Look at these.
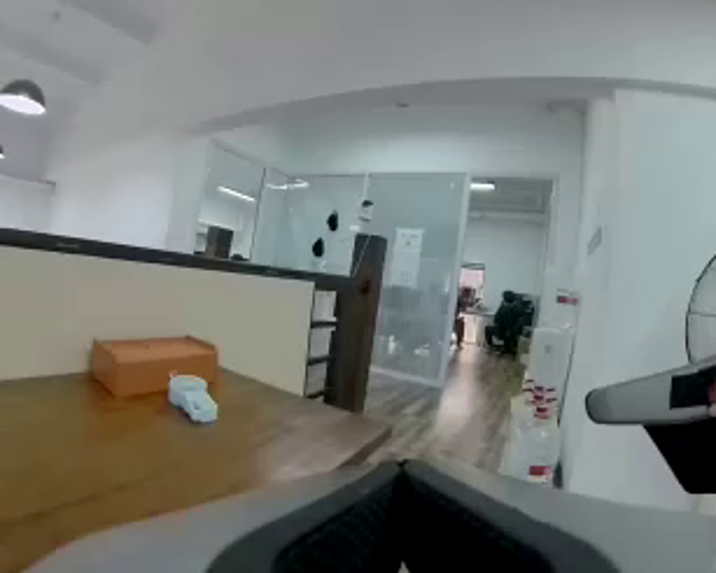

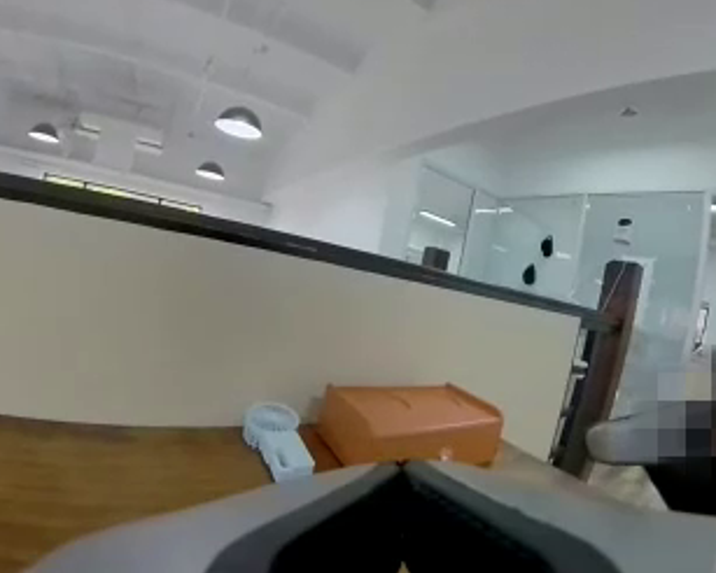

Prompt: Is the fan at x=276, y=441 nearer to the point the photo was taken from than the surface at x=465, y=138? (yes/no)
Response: yes

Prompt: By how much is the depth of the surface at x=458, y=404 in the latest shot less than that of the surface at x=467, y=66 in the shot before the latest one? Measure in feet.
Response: 3.9 feet

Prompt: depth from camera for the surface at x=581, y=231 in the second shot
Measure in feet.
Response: 10.5 feet

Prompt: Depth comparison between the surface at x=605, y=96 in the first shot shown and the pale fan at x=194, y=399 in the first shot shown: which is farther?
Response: the surface at x=605, y=96 in the first shot shown

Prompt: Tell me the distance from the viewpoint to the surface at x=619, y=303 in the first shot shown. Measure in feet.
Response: 4.2 feet

